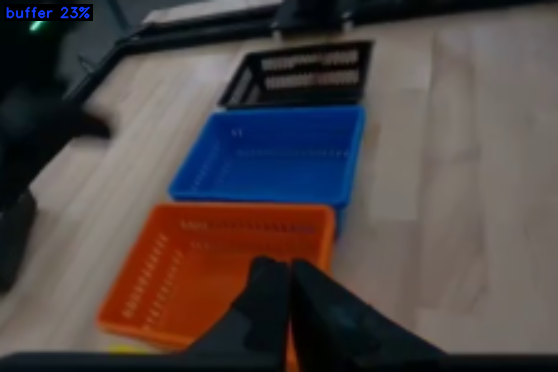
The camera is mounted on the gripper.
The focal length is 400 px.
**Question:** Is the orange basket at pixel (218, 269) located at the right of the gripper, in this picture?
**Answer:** No.

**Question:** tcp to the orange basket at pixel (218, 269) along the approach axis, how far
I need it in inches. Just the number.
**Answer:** 8.5

